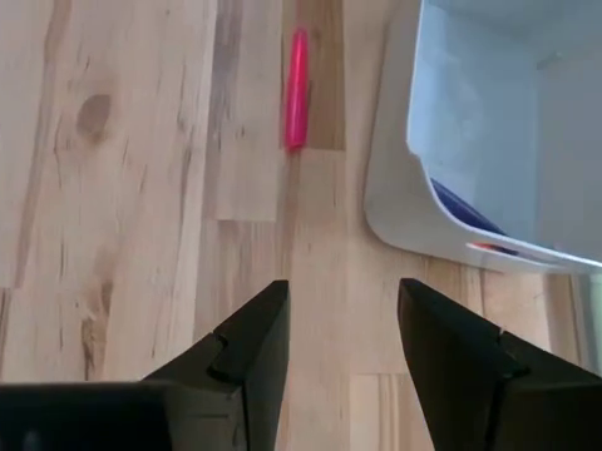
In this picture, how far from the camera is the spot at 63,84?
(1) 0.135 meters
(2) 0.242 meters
2
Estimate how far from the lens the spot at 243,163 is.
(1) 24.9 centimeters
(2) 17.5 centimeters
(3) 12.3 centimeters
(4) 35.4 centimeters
1
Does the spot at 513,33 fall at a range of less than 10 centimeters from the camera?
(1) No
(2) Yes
1
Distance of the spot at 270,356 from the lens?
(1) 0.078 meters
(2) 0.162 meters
1
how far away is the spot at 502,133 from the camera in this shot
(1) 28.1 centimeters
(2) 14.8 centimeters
1
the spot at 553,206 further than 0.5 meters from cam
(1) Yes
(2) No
2
